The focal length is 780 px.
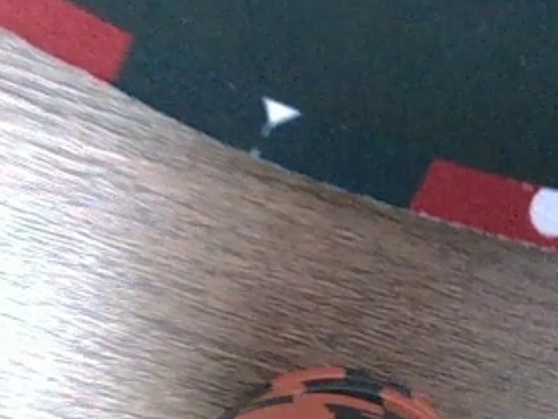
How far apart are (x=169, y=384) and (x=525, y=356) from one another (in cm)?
5.1

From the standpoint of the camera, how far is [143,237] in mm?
106

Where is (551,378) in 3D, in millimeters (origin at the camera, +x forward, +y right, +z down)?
(109, 39, 24)

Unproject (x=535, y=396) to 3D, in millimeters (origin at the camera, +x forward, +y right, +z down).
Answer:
(110, 37, 27)

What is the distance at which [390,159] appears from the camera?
0.100 metres

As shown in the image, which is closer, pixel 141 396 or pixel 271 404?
pixel 271 404

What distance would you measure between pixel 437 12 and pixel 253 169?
31mm

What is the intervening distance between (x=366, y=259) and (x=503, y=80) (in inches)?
1.16

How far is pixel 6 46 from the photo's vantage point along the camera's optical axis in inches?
3.97

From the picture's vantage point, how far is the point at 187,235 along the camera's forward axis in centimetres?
10.6

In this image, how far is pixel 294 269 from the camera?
0.106 m

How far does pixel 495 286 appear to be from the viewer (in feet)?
0.349

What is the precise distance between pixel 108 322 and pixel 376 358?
38mm

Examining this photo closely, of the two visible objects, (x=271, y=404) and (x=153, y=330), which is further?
(x=153, y=330)

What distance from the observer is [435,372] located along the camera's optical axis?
0.109 metres

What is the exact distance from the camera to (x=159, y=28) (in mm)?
98

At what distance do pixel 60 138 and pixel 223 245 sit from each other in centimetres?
2.6

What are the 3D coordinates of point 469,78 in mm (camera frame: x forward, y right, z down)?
(98, 24, -16)

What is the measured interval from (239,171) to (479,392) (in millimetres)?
47

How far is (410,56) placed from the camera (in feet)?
0.321
